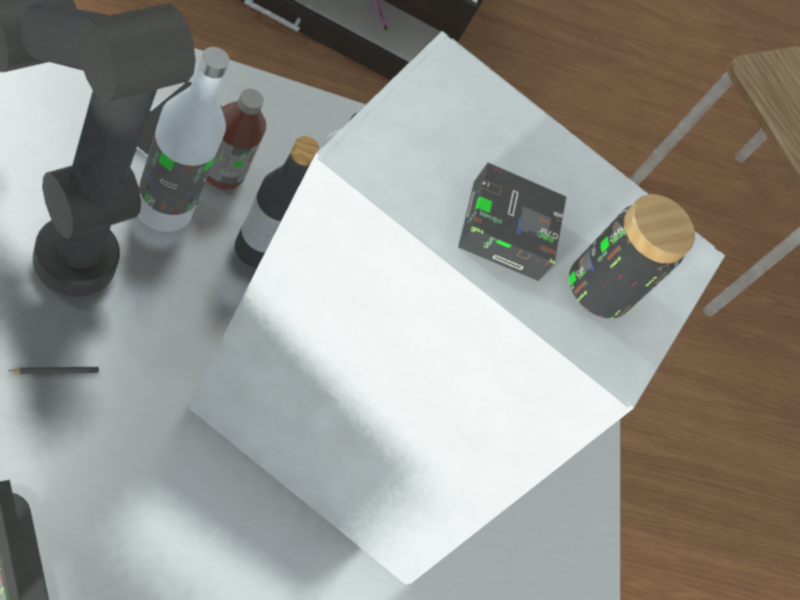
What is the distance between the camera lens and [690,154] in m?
3.102

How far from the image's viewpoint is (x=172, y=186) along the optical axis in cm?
143.1

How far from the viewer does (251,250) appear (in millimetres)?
1508

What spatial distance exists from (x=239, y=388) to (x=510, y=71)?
1886 millimetres

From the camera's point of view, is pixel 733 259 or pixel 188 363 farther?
pixel 733 259

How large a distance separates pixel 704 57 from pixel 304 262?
2.499m

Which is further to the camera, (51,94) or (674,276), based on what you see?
(51,94)

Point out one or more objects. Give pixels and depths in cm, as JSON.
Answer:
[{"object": "bottle", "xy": [238, 140], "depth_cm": 148.9}]

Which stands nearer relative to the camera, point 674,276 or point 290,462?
point 674,276

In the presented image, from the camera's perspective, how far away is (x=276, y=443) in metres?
1.348

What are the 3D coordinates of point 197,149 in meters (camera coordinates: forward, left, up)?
(1.369, 0.234, 0.174)

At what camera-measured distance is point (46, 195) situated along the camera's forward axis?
4.345 feet

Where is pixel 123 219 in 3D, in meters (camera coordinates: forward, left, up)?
(1.337, 0.312, 0.091)

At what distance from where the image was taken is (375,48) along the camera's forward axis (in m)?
2.758

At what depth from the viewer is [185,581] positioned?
1.308 meters

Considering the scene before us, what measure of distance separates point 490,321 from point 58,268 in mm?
623

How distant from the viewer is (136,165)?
1549 mm

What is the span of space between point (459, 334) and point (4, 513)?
41.6 centimetres
